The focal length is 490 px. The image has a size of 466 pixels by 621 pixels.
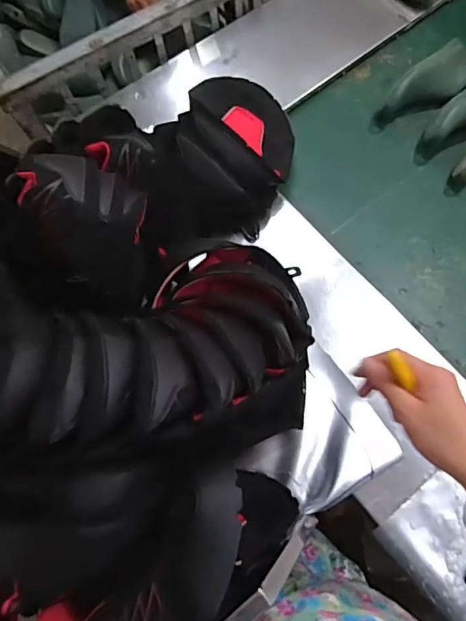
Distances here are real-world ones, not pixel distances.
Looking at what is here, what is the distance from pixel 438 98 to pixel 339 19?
286mm

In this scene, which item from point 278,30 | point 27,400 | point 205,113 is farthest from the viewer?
point 278,30

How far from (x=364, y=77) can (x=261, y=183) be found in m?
0.370

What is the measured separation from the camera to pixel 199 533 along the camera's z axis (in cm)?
48.8

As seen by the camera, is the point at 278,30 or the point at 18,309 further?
the point at 278,30

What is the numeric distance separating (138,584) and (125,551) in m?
0.031

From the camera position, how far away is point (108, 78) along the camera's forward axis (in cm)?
125.9

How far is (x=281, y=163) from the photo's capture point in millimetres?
819

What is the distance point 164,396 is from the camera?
0.474 m

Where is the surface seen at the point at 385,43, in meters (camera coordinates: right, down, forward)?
(0.317, -0.557, 0.929)

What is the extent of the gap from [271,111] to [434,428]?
2.091ft

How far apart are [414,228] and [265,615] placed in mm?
625

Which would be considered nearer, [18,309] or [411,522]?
[18,309]

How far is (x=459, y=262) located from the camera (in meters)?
0.807

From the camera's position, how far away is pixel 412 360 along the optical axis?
428 mm

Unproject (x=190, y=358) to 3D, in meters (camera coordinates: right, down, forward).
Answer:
(-0.040, 0.045, 0.502)

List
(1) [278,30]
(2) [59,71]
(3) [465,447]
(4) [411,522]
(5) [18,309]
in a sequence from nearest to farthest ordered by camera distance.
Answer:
(3) [465,447]
(5) [18,309]
(4) [411,522]
(2) [59,71]
(1) [278,30]

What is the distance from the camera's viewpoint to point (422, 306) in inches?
31.30

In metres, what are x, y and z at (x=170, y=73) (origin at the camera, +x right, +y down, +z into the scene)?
(-0.122, -0.471, 0.928)

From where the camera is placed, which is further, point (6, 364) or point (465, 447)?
point (6, 364)

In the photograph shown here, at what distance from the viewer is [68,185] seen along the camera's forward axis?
21.43 inches

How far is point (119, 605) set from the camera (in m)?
0.486

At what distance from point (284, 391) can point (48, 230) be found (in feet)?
1.168
